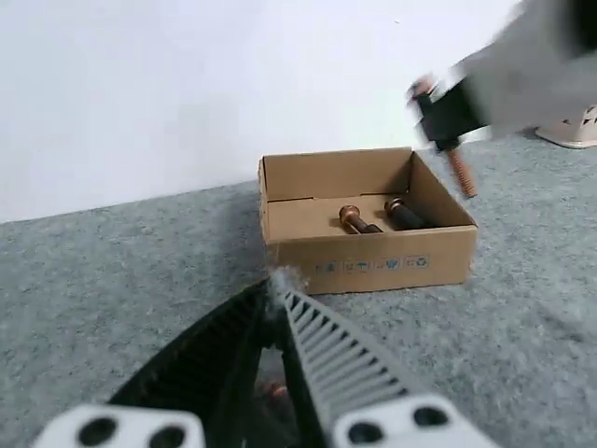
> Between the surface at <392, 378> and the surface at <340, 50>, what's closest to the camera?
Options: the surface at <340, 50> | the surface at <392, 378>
the surface at <392, 378>
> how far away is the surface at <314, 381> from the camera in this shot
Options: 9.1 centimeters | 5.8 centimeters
9.1 centimeters
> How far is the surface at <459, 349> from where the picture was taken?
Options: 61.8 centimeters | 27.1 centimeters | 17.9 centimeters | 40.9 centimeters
27.1 centimeters
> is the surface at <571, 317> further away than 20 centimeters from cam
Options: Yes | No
Yes
